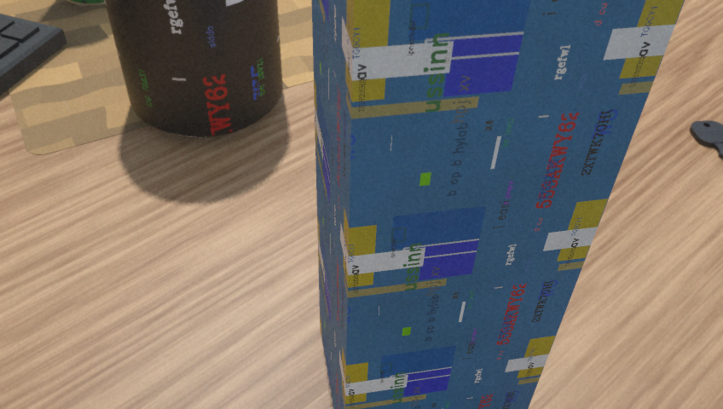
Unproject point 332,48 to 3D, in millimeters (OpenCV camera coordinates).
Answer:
(-7, -36, 160)

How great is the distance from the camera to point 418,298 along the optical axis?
0.627 feet

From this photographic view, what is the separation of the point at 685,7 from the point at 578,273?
1.317ft

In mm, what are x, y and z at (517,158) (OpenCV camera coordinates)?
(36, -10, 160)

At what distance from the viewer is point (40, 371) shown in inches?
11.18

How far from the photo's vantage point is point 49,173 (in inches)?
14.51

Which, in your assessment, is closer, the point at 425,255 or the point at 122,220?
the point at 425,255

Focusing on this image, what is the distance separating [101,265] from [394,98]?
0.751 ft

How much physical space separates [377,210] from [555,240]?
5.2 centimetres

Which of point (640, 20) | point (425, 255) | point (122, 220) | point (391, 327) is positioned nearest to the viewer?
point (640, 20)

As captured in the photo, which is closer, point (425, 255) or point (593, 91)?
point (593, 91)

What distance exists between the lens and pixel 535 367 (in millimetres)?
230

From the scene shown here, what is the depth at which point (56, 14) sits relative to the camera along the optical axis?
48.4cm

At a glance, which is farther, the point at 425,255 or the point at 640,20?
the point at 425,255

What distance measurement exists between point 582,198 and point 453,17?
67 millimetres

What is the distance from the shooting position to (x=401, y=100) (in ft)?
0.47

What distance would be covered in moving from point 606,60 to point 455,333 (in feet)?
0.31

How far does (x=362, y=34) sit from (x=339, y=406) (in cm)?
15.6

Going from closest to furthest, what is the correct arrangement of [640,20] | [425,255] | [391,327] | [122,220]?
[640,20] → [425,255] → [391,327] → [122,220]

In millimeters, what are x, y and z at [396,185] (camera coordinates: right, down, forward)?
(8, -4, 159)

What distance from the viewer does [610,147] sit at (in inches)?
6.43

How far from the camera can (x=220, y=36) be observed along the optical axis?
1.135ft

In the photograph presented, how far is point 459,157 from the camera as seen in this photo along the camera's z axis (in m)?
0.16
